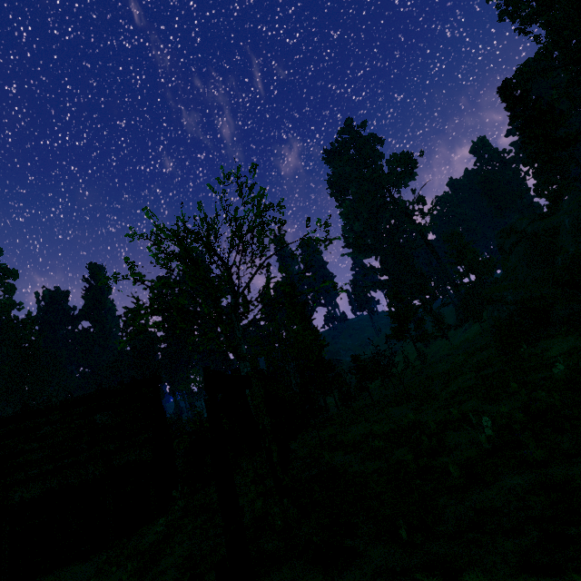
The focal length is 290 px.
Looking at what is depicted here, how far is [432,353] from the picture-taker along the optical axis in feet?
192

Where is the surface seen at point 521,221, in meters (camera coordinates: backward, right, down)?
(-34.91, 27.76, -8.34)

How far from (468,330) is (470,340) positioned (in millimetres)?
12865

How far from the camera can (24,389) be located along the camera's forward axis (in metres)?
56.4

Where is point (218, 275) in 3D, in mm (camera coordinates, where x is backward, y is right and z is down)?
(-20578, -5112, -1061)

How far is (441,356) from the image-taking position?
124 ft

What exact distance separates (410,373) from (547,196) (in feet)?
115

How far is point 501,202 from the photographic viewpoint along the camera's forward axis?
2800 inches

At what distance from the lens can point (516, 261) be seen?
102ft

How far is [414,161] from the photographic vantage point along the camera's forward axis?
65375 mm

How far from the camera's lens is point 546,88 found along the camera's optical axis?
76688 mm

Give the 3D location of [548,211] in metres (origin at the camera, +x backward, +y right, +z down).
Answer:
(-32.59, 28.98, -8.81)

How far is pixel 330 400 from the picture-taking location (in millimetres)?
66062

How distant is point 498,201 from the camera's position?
7144cm
